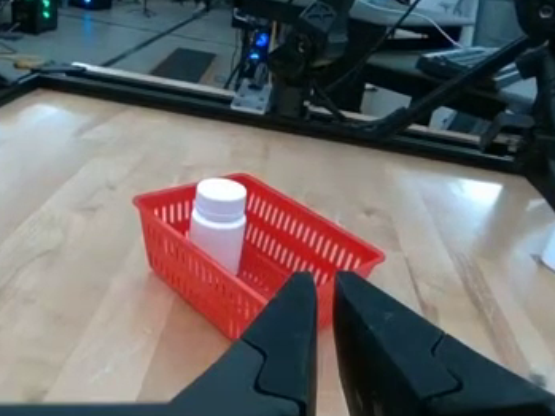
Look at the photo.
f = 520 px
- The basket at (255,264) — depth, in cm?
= 42.3
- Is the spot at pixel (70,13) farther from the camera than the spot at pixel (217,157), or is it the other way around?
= spot at pixel (70,13)
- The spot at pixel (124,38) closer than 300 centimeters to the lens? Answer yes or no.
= No
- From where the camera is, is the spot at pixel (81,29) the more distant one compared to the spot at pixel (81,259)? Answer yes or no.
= Yes
